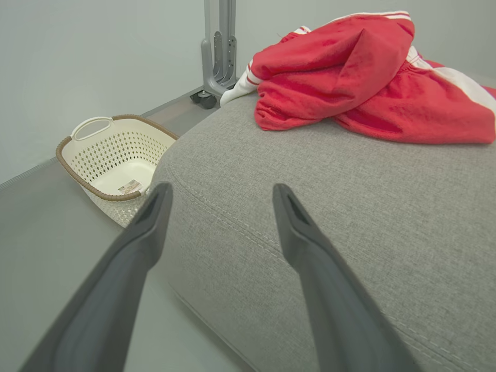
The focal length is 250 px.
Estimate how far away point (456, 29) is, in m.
0.566
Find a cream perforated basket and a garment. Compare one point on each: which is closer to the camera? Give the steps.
Cream perforated basket: at (108, 158), depth ≈ 64.5 cm
Garment: at (344, 71), depth ≈ 22.7 cm
Comparison: 22.7 < 64.5
Closer to the camera: garment
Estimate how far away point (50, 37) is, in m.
0.541
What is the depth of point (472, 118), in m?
0.221
